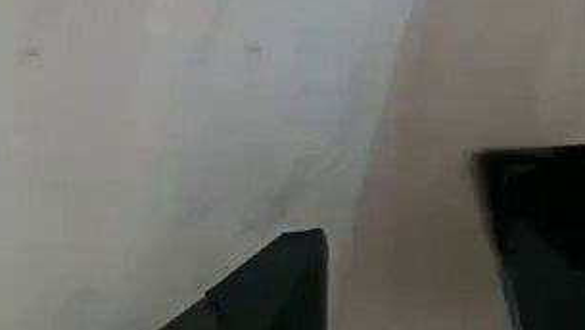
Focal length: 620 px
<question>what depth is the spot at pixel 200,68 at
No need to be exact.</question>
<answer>That's 115 millimeters.</answer>
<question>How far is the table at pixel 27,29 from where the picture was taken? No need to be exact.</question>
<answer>120 millimeters, roughly.</answer>
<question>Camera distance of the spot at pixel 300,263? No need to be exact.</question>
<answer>The camera is 87 millimeters from the spot at pixel 300,263.</answer>
